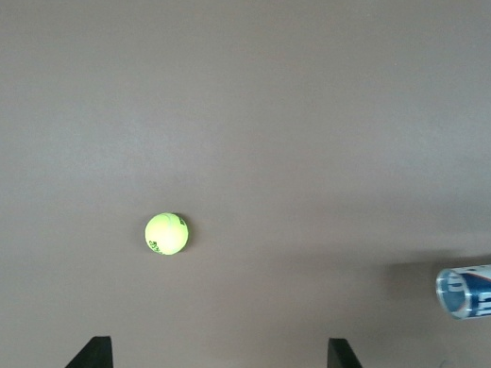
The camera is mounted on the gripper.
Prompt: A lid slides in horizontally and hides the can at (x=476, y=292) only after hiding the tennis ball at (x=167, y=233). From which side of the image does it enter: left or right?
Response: Left.

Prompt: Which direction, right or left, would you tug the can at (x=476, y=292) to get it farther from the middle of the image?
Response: Right.

